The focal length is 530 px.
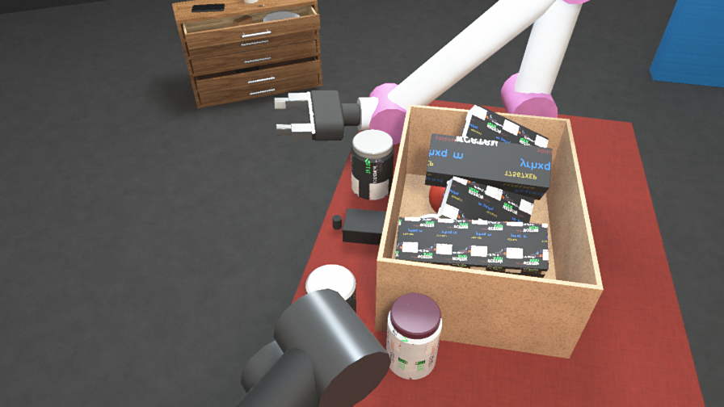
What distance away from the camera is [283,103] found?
3.825 feet

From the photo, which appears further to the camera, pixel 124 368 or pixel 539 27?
pixel 124 368

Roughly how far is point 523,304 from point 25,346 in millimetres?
1649

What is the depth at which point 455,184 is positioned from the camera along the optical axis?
0.88 metres

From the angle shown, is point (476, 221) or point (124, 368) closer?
point (476, 221)

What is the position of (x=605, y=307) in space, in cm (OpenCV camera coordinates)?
(40.4, 17.2, 88.5)

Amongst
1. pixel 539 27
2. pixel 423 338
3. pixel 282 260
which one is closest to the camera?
pixel 423 338

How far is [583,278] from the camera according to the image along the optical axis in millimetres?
768

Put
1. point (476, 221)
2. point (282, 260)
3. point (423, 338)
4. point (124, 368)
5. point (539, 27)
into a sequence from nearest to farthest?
1. point (423, 338)
2. point (476, 221)
3. point (539, 27)
4. point (124, 368)
5. point (282, 260)

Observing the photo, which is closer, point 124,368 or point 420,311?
point 420,311

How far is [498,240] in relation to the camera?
2.616 feet

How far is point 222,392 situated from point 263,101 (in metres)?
1.60

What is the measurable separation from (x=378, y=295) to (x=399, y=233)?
102mm

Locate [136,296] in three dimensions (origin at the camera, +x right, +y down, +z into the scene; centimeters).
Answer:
(-78.0, 32.3, 184.9)

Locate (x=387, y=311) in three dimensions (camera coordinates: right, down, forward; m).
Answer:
(0.039, 0.164, 0.813)

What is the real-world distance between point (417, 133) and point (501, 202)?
246 millimetres

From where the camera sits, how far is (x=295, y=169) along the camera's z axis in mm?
2355

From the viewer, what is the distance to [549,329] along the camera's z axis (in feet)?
2.55

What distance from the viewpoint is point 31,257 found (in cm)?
198.2

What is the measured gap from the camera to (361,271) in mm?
942

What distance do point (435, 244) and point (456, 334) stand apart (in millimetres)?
146

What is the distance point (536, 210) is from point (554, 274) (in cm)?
16.1

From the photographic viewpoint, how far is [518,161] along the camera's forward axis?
2.882 ft
